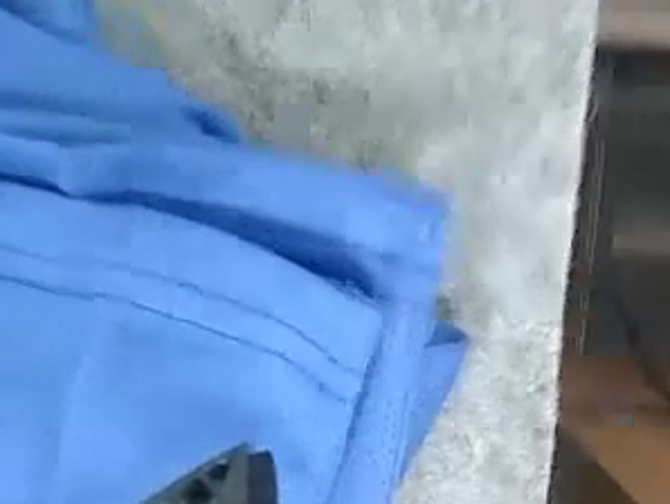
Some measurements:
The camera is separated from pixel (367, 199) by 6.7 in.
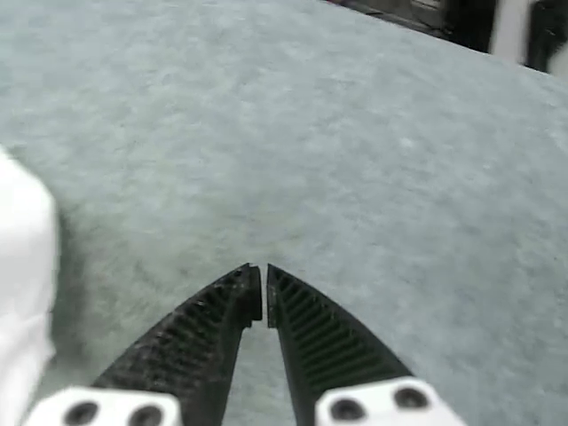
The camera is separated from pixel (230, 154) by 13.0 in.
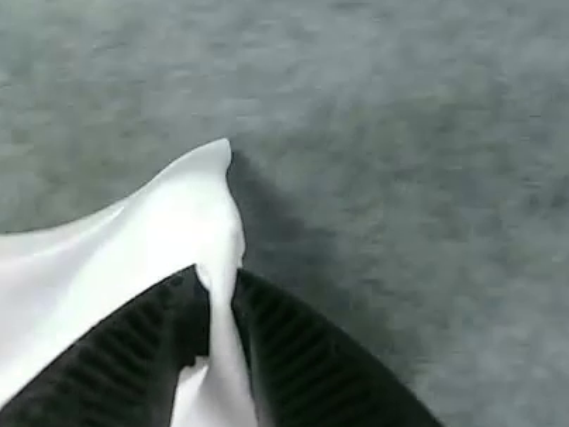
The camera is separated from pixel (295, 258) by 8.6 in.
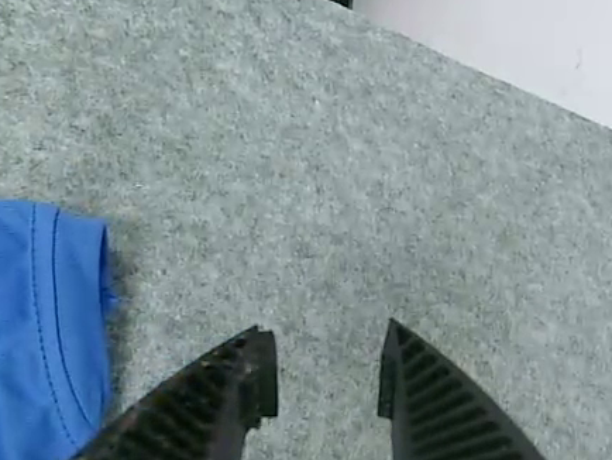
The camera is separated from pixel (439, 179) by 13.2 in.
